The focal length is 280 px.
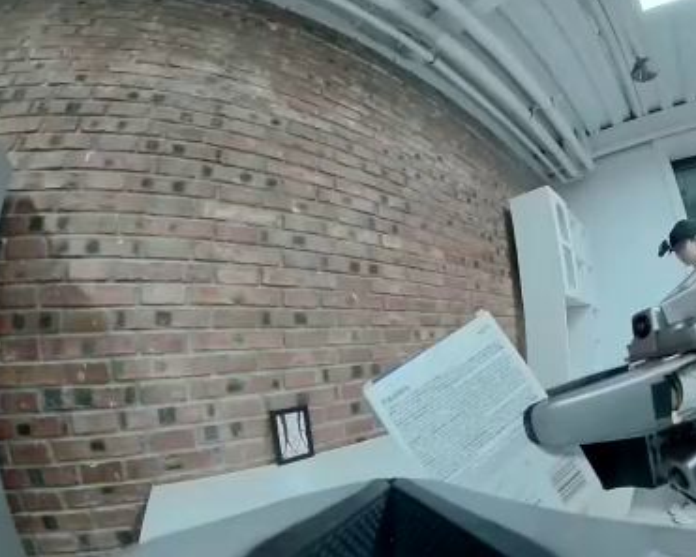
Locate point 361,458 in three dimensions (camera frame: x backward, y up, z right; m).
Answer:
(-0.668, -0.487, 0.028)

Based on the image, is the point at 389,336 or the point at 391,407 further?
the point at 389,336

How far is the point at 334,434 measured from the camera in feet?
2.56

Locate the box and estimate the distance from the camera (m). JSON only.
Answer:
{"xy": [473, 422], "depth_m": 0.122}

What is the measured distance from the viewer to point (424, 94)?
1.49 m

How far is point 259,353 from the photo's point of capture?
73.8 cm

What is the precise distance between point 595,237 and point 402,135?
6.387 ft

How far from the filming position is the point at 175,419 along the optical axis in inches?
23.02

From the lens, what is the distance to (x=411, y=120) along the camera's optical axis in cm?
134.3

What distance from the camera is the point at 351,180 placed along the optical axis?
105.0cm

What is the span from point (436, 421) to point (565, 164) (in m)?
2.82

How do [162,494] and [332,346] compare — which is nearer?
[162,494]

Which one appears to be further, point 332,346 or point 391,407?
point 332,346

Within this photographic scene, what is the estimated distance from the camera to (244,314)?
2.447 ft

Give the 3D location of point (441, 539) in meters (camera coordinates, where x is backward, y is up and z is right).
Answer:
(-0.062, -0.081, 0.028)

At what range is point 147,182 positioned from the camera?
689mm

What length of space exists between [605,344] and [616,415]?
2500mm

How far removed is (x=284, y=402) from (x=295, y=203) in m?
0.60
